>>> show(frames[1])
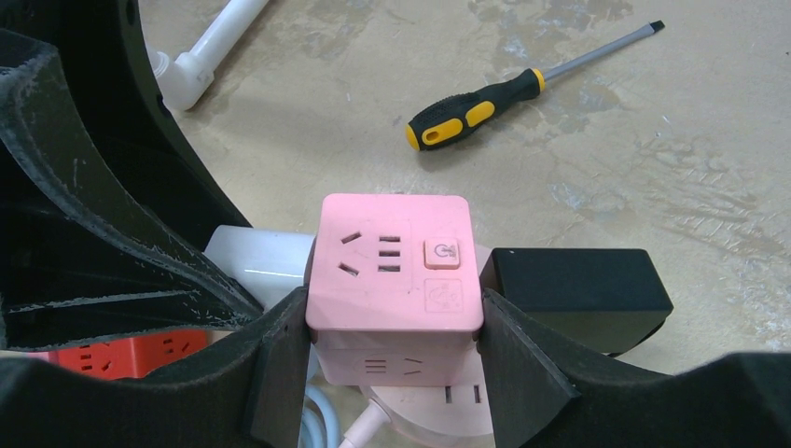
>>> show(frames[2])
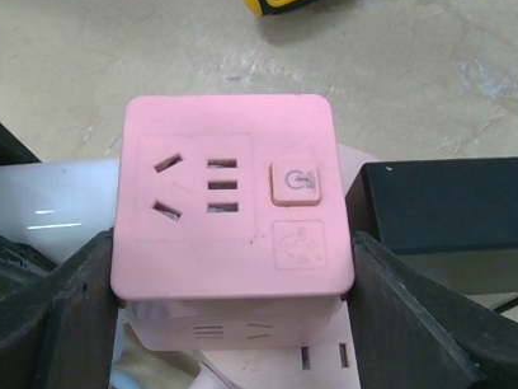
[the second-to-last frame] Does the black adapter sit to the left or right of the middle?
Right.
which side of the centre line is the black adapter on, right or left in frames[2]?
Right.
